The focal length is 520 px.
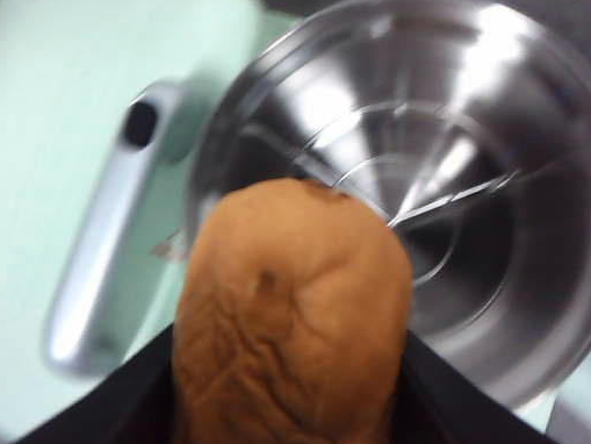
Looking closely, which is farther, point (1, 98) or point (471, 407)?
point (1, 98)

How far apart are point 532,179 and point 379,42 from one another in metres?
0.076

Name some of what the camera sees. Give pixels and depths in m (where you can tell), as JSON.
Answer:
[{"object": "potato", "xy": [290, 336], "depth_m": 0.088}, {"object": "open steamer", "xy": [441, 185]}, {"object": "flat green griddle cover", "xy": [35, 138], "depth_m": 0.271}]

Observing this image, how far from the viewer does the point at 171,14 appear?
258 millimetres

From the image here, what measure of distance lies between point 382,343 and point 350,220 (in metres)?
0.022

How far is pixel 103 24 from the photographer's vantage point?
0.267m

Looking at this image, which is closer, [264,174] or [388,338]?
[388,338]

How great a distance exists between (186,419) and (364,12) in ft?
0.510

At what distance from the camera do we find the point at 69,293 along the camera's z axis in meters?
0.221

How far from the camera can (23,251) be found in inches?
10.49

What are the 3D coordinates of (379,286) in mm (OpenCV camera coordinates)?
(15, 11, 93)

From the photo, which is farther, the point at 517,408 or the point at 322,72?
the point at 322,72

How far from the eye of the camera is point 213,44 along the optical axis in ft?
0.826

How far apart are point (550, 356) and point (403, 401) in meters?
0.105

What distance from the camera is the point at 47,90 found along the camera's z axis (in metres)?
0.272

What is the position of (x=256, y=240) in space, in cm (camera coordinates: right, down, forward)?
(-0.7, 0.3, 9.3)

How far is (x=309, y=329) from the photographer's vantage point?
0.290 ft

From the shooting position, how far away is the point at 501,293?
7.95 inches
